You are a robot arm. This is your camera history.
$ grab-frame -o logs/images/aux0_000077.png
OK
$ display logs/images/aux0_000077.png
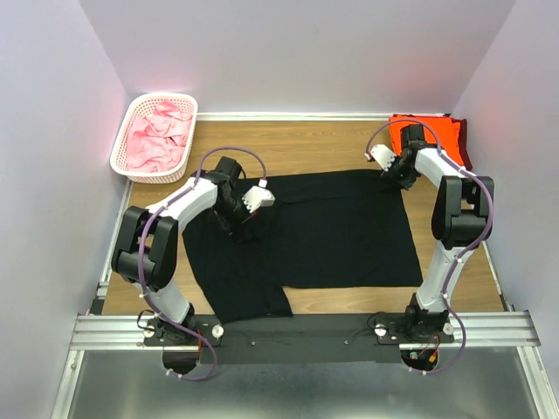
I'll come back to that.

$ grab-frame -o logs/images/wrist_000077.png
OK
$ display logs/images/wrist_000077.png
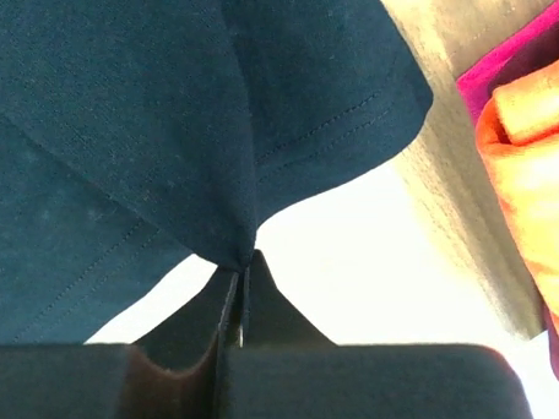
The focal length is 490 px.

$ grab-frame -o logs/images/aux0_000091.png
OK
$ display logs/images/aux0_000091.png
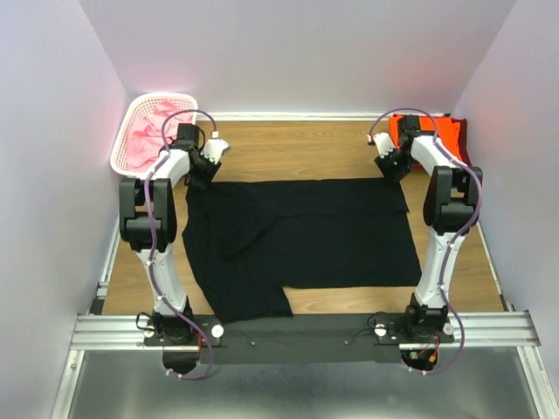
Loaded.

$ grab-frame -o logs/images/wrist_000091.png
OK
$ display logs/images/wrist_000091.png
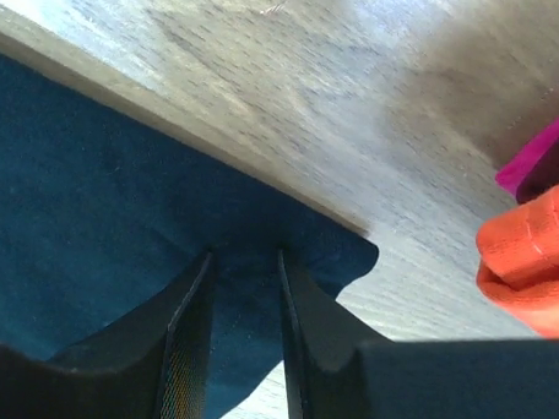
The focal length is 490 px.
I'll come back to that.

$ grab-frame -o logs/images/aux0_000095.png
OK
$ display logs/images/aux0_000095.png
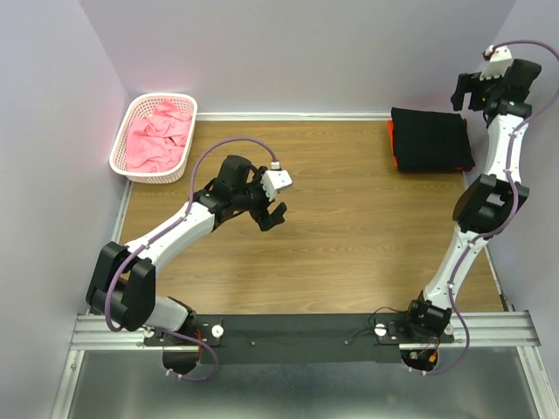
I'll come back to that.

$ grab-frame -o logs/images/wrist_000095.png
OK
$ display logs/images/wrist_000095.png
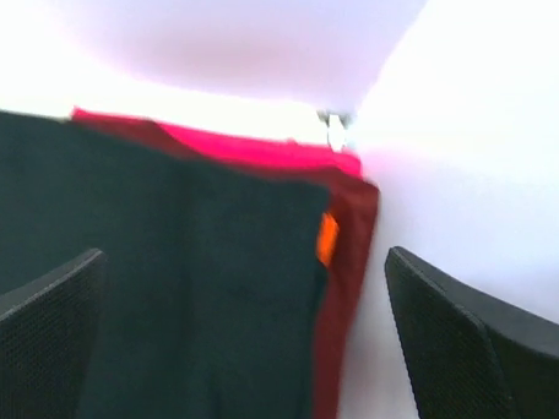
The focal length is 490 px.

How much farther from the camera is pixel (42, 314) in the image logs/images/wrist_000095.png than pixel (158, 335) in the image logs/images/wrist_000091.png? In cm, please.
2.2cm
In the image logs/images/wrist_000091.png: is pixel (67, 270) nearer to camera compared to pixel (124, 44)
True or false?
False
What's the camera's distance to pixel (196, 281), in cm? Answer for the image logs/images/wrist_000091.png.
~11.7cm
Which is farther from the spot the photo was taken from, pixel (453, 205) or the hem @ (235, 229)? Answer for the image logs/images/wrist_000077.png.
Pixel (453, 205)
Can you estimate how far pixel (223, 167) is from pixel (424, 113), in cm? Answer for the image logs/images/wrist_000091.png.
~5.7cm
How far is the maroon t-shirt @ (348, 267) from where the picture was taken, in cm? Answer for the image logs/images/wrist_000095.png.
~35.0cm
